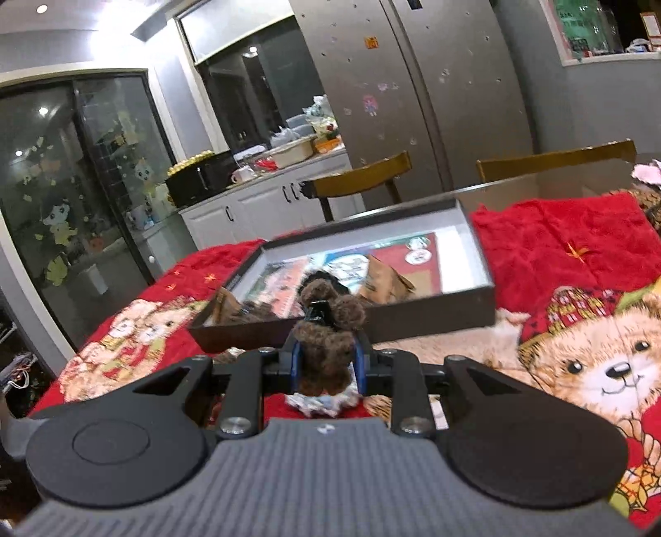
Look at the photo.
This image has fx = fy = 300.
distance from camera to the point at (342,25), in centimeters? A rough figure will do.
Roughly 112 cm from the viewpoint.
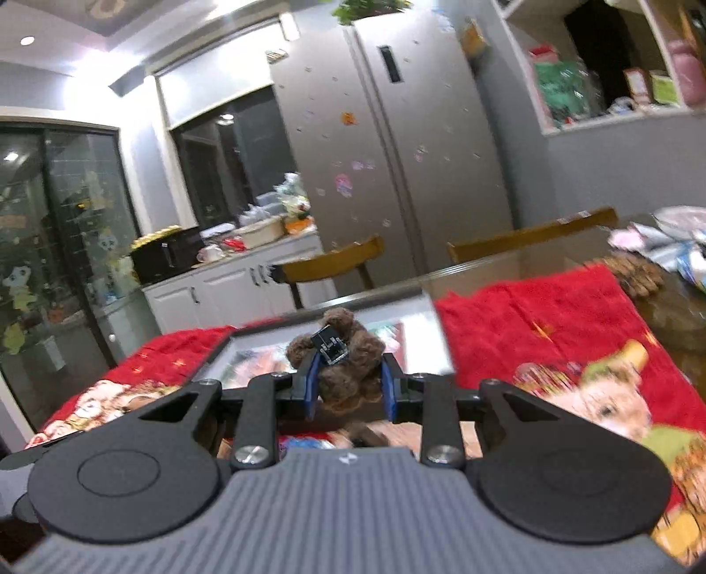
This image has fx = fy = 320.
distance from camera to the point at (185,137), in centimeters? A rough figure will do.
Roughly 223 cm from the viewpoint.
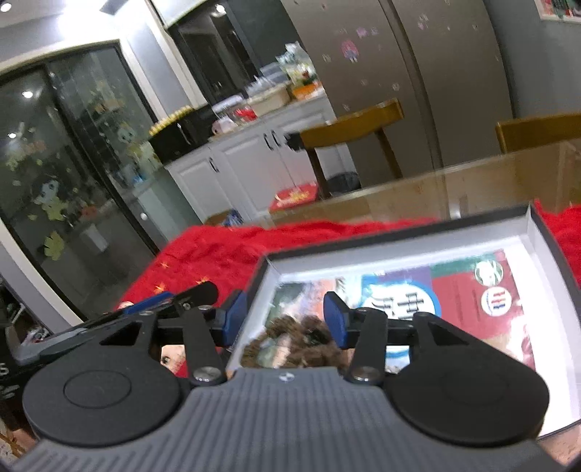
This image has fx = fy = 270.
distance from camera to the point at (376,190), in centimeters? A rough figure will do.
Roughly 46 cm from the viewpoint.
